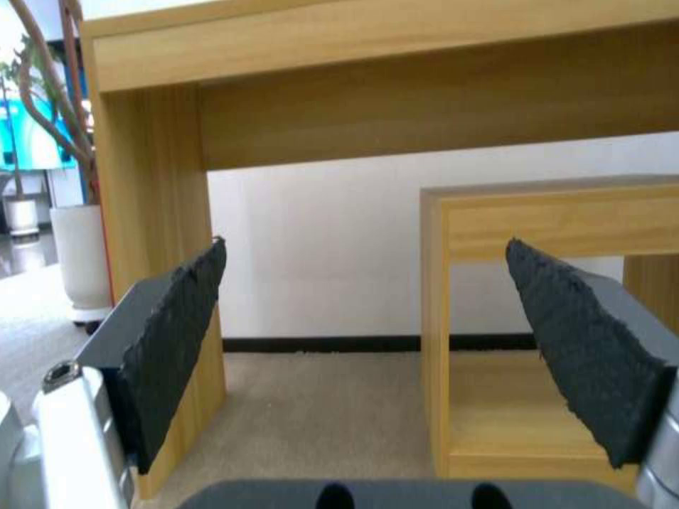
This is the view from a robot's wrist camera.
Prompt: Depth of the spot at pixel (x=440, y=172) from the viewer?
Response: Close to 48.4 in.

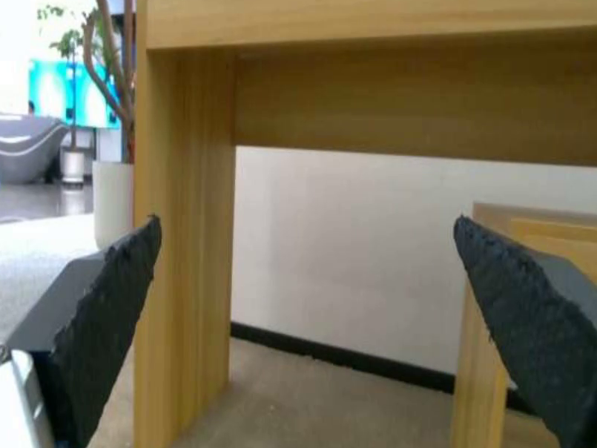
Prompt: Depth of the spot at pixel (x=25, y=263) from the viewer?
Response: Close to 76.9 in.

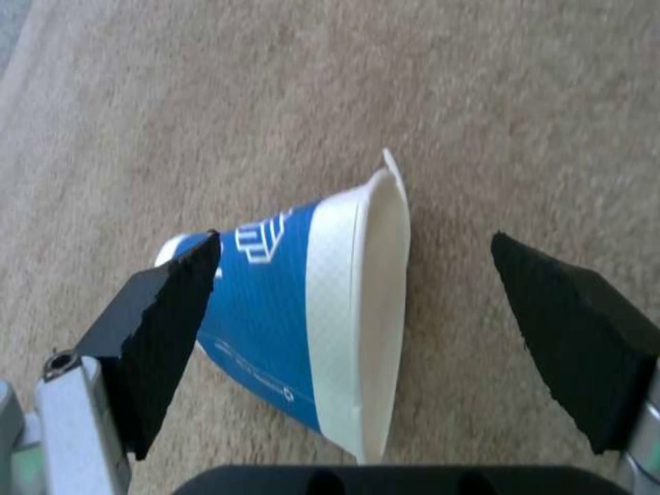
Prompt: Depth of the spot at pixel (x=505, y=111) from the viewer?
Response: Close to 5.6 in.

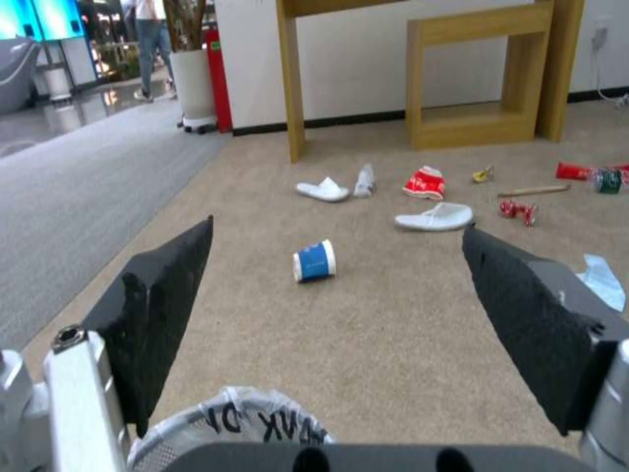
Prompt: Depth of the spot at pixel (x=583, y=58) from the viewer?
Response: Close to 75.7 in.

